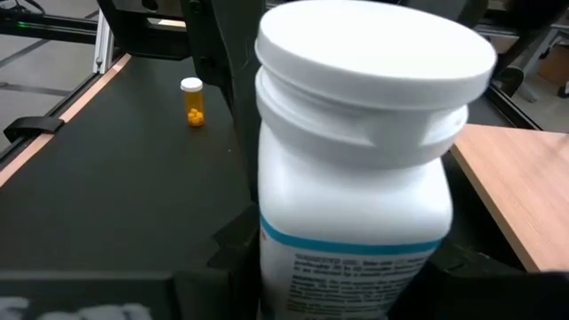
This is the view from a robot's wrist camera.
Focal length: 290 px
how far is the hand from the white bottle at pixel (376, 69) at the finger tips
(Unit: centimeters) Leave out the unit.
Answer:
8
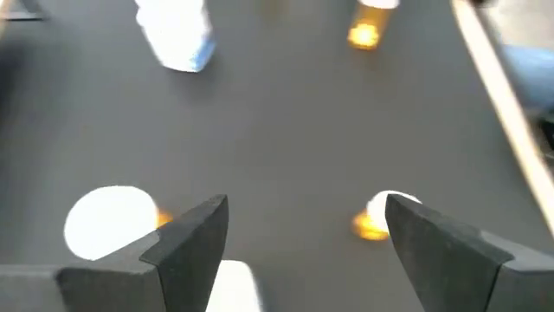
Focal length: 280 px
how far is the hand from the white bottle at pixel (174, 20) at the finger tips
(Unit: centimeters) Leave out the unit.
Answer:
22
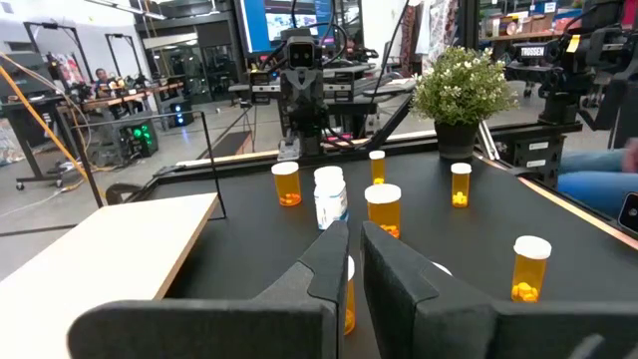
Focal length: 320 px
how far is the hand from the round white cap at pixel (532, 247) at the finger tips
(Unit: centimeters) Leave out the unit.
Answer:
24
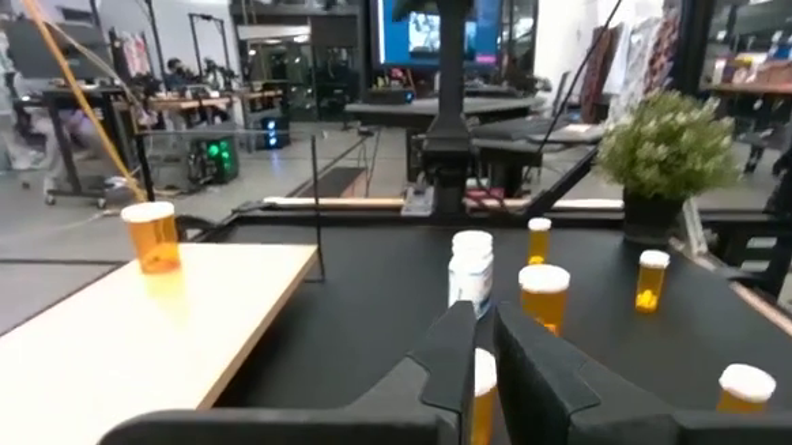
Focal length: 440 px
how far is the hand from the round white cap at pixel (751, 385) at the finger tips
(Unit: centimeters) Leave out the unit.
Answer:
25
